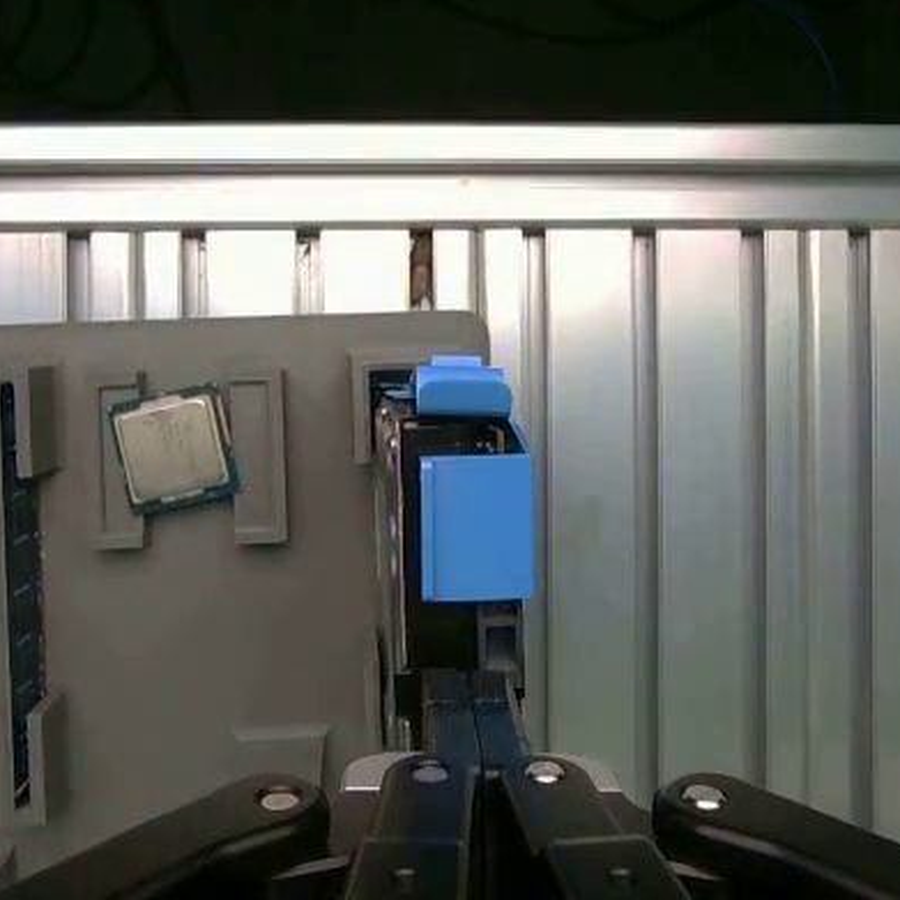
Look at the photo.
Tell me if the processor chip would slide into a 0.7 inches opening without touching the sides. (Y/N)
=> N.
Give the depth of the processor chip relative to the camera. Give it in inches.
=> 11.6 inches.
